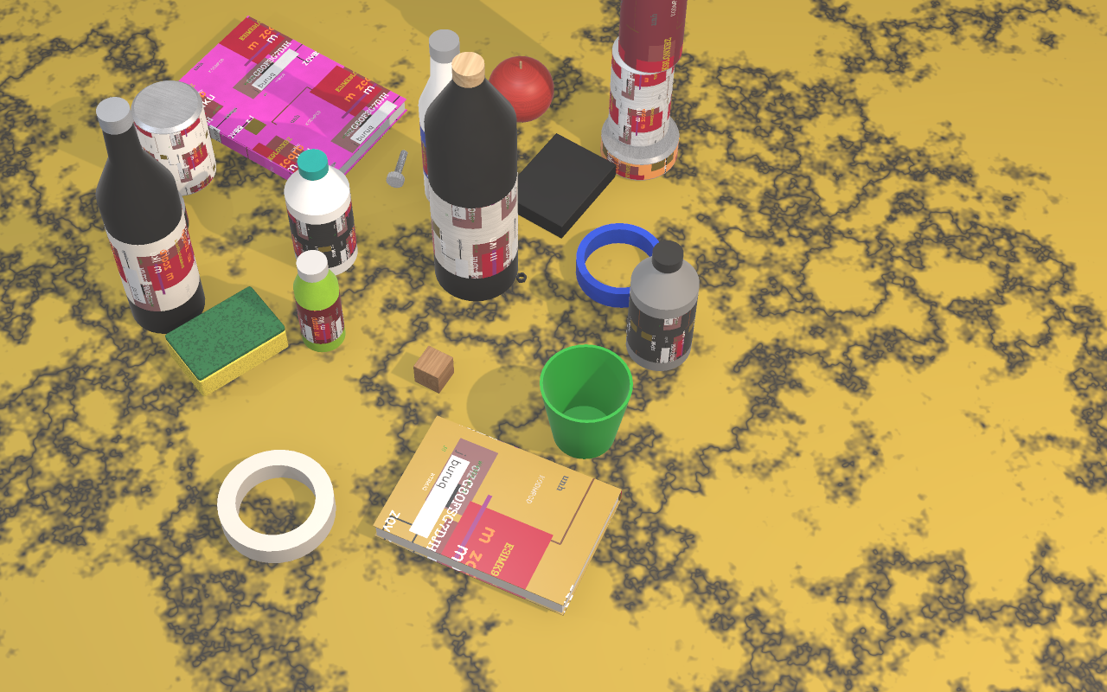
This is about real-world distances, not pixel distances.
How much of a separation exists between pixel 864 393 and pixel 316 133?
0.66 m

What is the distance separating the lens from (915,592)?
1696mm

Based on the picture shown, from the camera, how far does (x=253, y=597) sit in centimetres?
168.6

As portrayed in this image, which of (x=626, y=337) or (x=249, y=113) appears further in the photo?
(x=249, y=113)

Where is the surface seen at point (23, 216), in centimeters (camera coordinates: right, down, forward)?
(-56.8, -13.9, 193.5)

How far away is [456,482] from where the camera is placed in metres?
1.73

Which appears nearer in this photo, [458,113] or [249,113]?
[458,113]

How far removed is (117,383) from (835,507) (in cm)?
72.4

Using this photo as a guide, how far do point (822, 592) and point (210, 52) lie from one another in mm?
923

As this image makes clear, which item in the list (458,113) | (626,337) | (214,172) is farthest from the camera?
(214,172)

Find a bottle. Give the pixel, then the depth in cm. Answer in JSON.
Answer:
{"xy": [472, 183], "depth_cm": 172.0}

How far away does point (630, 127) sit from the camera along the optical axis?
192.5 cm

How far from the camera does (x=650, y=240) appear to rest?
1896 millimetres

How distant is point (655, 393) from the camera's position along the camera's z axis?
181.8cm

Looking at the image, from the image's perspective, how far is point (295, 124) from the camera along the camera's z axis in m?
1.99

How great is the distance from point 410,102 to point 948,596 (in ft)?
2.66

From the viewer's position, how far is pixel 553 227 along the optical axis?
75.59 inches

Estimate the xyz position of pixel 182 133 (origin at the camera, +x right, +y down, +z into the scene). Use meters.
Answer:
(-0.385, -0.220, 1.871)
